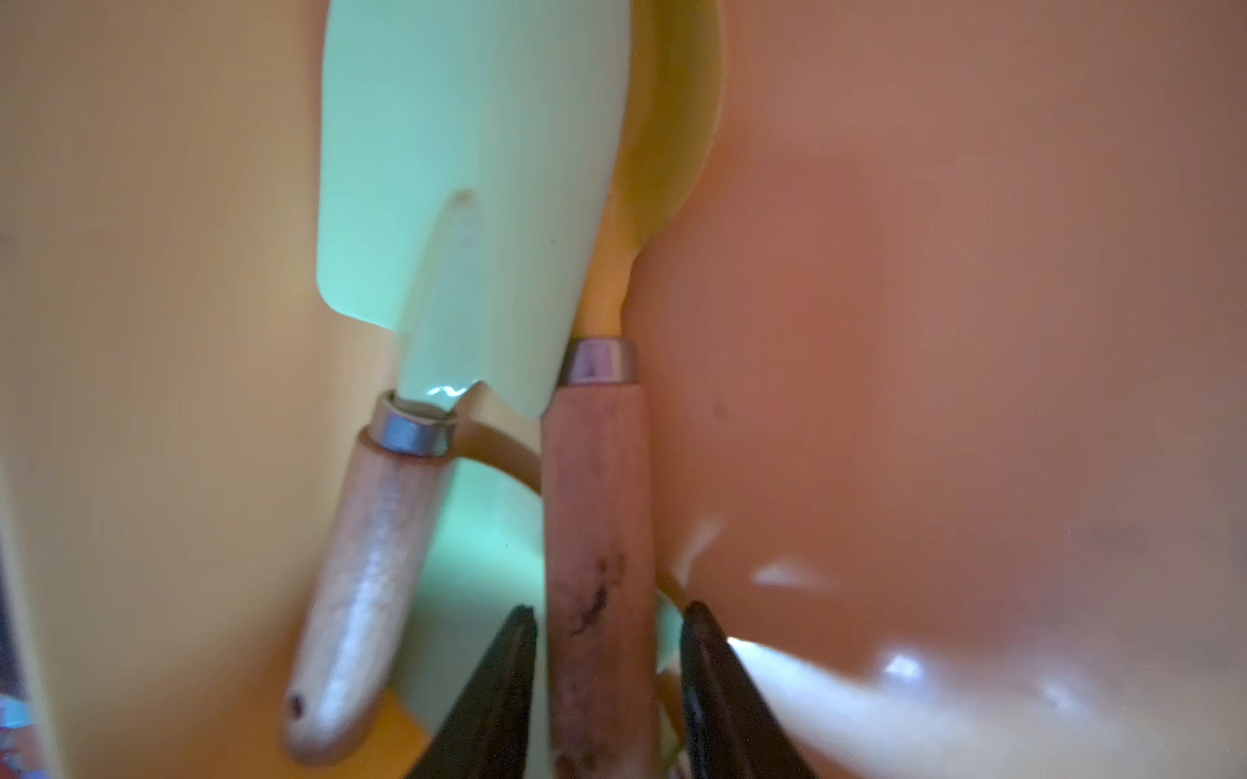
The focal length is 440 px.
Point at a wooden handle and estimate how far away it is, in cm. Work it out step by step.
Pixel: (595, 426)
Opposite edges: (547, 584), (654, 580)
Apparent size = √((654 - 547)² + (584 - 580)²) = 107 px
Real size ≈ 2.0 cm
Depth = focal length × real size / apparent size = 440 × 2.0 / 107 = 8.2 cm
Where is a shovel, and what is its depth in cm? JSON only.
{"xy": [474, 98], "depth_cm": 7.9}
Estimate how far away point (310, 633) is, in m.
0.097
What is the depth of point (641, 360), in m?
0.092
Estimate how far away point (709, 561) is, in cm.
9.4
